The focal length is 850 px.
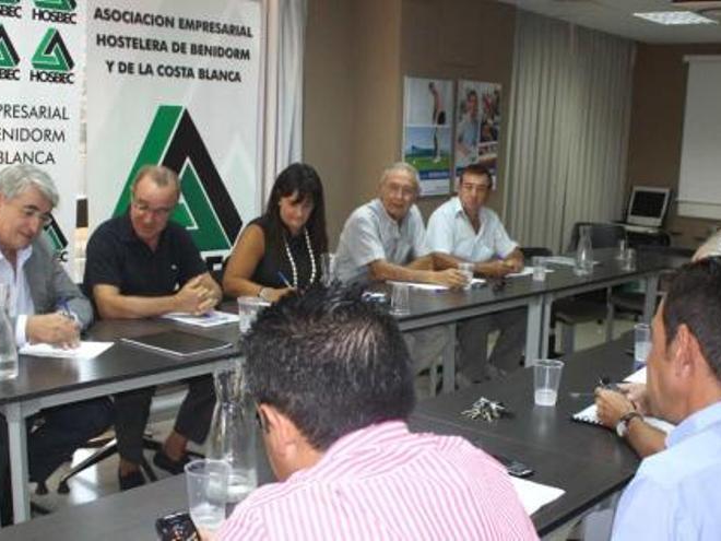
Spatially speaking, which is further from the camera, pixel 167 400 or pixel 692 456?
pixel 167 400

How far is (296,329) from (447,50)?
5239 mm

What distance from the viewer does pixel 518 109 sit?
7017 mm

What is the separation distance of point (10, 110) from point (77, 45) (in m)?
0.49

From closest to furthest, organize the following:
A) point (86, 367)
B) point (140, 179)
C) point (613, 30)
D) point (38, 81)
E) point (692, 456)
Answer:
point (692, 456) < point (86, 367) < point (140, 179) < point (38, 81) < point (613, 30)

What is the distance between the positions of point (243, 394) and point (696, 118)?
7839 mm

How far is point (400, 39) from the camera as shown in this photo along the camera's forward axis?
5588mm

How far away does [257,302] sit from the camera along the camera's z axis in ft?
10.1

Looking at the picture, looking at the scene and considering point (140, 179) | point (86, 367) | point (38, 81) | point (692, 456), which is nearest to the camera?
point (692, 456)

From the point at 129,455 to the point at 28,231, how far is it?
40.1 inches

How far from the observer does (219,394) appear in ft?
5.73

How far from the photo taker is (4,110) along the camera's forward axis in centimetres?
397

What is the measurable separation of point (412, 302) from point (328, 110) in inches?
90.5

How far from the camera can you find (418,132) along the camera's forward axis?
586 centimetres

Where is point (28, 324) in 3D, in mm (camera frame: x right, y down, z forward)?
(-1009, 163, 2627)

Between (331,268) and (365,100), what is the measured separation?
2.56 m

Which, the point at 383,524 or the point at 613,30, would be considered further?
the point at 613,30

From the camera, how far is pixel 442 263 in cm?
470

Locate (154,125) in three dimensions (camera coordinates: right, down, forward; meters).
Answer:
(-1.11, -0.78, 4.61)

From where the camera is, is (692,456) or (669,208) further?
(669,208)

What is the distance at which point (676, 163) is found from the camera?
8669 millimetres

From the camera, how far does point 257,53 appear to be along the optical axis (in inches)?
201

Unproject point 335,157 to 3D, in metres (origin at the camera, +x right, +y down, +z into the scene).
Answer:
(-0.17, -0.77, 5.79)
